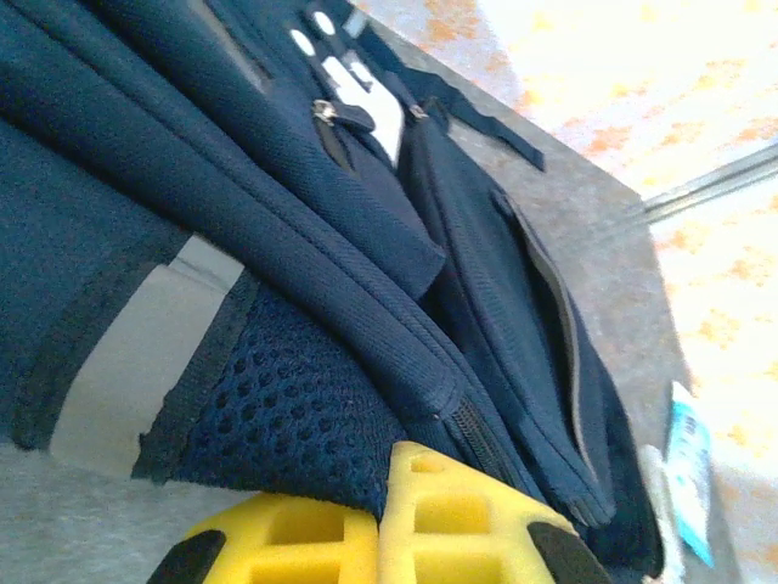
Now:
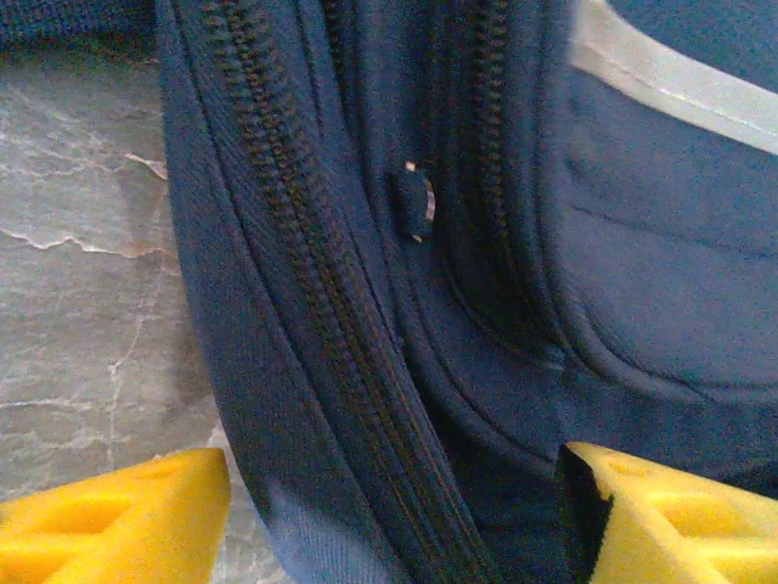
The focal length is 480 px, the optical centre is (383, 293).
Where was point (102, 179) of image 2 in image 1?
out of view
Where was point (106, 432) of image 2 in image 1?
out of view
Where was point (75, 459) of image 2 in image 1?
out of view
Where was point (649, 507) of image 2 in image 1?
on the gripper
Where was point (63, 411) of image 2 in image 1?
out of view
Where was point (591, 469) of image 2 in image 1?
on the gripper
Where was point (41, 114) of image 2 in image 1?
out of view
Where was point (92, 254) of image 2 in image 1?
out of view
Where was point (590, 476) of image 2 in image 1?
on the gripper
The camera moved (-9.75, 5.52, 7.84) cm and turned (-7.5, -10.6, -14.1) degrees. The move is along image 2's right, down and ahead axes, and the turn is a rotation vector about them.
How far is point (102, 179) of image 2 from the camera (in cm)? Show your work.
Same point in image 1: out of view, so can't triangulate
Depth: about 10.0 cm
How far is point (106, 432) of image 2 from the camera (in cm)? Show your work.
Same point in image 1: out of view, so can't triangulate
Depth: about 9.9 cm
